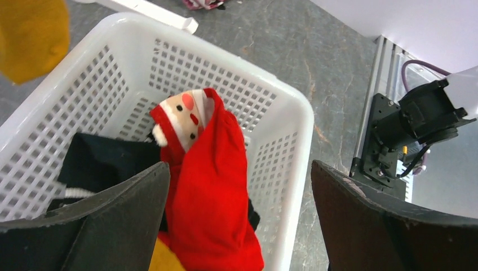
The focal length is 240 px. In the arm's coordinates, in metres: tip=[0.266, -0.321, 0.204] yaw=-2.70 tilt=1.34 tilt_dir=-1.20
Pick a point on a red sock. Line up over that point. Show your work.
Red sock: at (212, 197)
Where the gripper would land: (212, 197)
Gap right in the image ~ -0.001 m
Gap up in the image ~ 0.000 m
Image right, in the arm's axes = (cos(yaw), sin(yaw)) = (cos(-2.70), sin(-2.70)) = (-0.904, -0.427)
Image up, in the arm's axes = (-sin(yaw), cos(yaw)) = (0.427, -0.904)
Move = gap right * image right + gap up * image up = -0.001 * (-0.904, -0.427) + 0.000 * (0.427, -0.904) = (0.001, 0.000) m
Goal = tip + move = (0.266, -0.321) + (0.001, 0.000) = (0.267, -0.321) m
Length of the move = sqrt(0.001**2 + 0.000**2) = 0.001 m
Lined up to begin with (within 0.02 m)? 0.001 < 0.02, so yes
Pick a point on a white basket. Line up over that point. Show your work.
White basket: at (186, 48)
Where the gripper would land: (212, 197)
Gap right in the image ~ -0.041 m
Gap up in the image ~ 0.171 m
Image right, in the arm's axes = (cos(yaw), sin(yaw)) = (cos(-2.70), sin(-2.70)) = (-0.904, -0.427)
Image up, in the arm's axes = (-sin(yaw), cos(yaw)) = (0.427, -0.904)
Move = gap right * image right + gap up * image up = -0.041 * (-0.904, -0.427) + 0.171 * (0.427, -0.904) = (0.110, -0.137) m
Goal = tip + move = (0.266, -0.321) + (0.110, -0.137) = (0.376, -0.458) m
Length of the move = sqrt(0.110**2 + (-0.137)**2) = 0.176 m
Lined up to begin with (within 0.02 m)? 0.176 >= 0.02, so no
